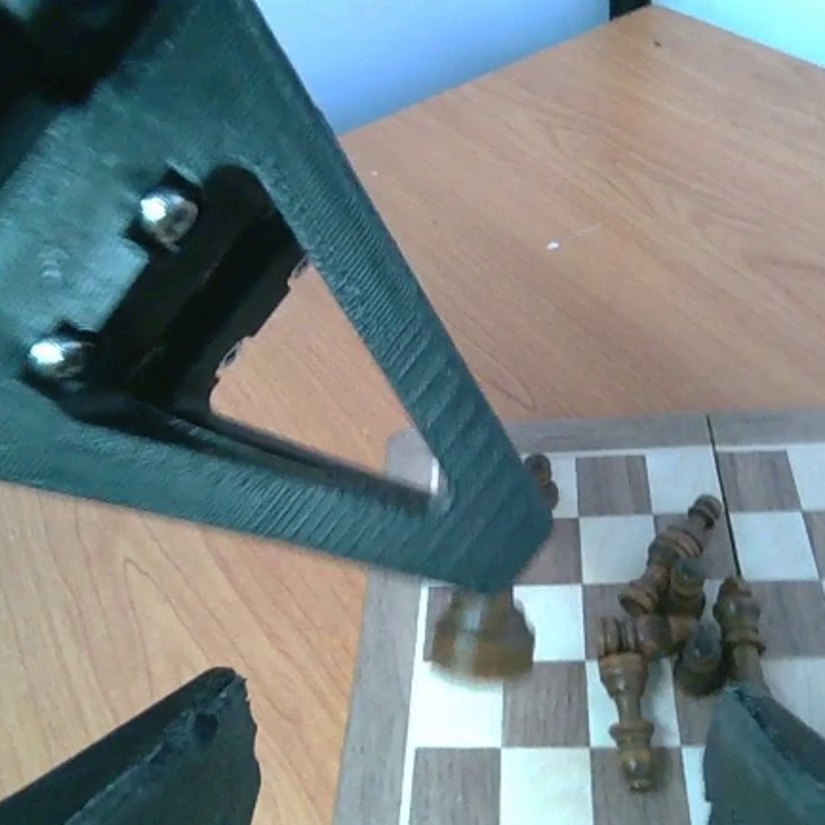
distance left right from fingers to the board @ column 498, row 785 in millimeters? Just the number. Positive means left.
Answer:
-4
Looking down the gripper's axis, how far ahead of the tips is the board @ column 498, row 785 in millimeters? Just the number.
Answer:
96
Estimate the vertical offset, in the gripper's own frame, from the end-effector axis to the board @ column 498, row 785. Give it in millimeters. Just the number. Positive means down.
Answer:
137
